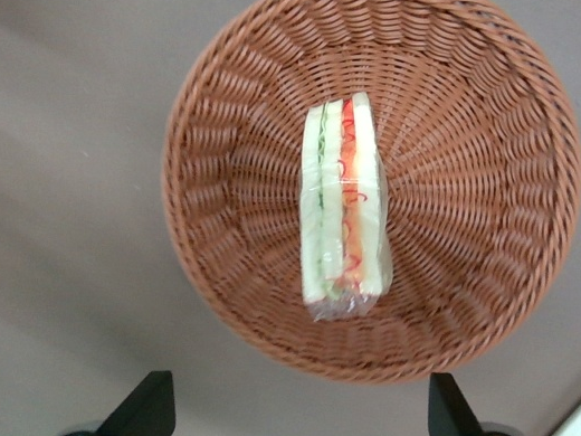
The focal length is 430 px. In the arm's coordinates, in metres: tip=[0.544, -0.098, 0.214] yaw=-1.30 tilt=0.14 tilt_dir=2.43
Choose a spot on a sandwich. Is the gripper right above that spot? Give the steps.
Sandwich: pixel (343, 216)
Where the gripper would land: (332, 295)
Offset right in the image ~ 0.003 m
Offset up in the image ~ 0.041 m
Image right, in the arm's axes = (cos(yaw), sin(yaw)) = (cos(-1.30), sin(-1.30)) = (0.267, -0.964)
Image up, in the arm's axes = (-sin(yaw), cos(yaw)) = (0.964, 0.267)
Move = offset right * image right + offset up * image up = 0.003 * (0.267, -0.964) + 0.041 * (0.964, 0.267) = (0.040, 0.008) m
Target = tip + move = (0.544, -0.098) + (0.040, 0.008) = (0.584, -0.090) m
Distance to move = sqrt(0.040**2 + 0.008**2) = 0.041 m
Lined up (within 0.02 m)? 0.041 >= 0.02, so no
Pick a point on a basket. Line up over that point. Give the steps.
Basket: pixel (486, 301)
Where the gripper would land: (332, 295)
Offset right in the image ~ 0.107 m
Offset up in the image ~ -0.037 m
Image right, in the arm's axes = (cos(yaw), sin(yaw)) = (cos(-1.30), sin(-1.30)) = (0.267, -0.964)
Image up, in the arm's axes = (-sin(yaw), cos(yaw)) = (0.964, 0.267)
Move = offset right * image right + offset up * image up = 0.107 * (0.267, -0.964) + (-0.037) * (0.964, 0.267) = (-0.007, -0.113) m
Target = tip + move = (0.544, -0.098) + (-0.007, -0.113) = (0.537, -0.211) m
Distance to move = sqrt((-0.007)**2 + (-0.113)**2) = 0.113 m
Lined up to begin with (within 0.02 m)? 0.113 >= 0.02, so no
